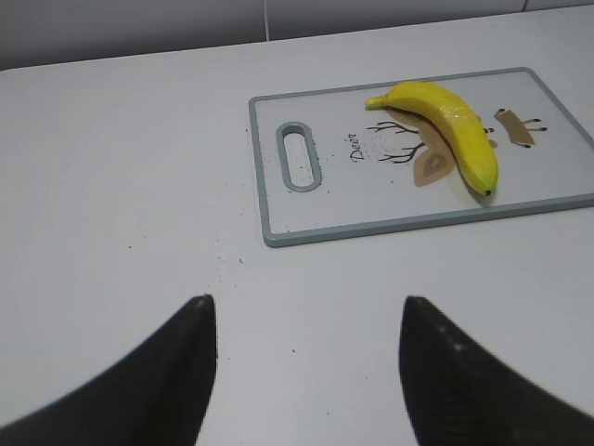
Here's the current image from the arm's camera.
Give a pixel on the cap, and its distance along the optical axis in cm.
I'd need a view that shows the cap, and this one doesn't.
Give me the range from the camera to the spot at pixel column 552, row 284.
~39.2 centimetres.
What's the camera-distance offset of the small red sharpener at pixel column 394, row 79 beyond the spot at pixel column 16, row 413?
I can't tell, because I don't see any small red sharpener.
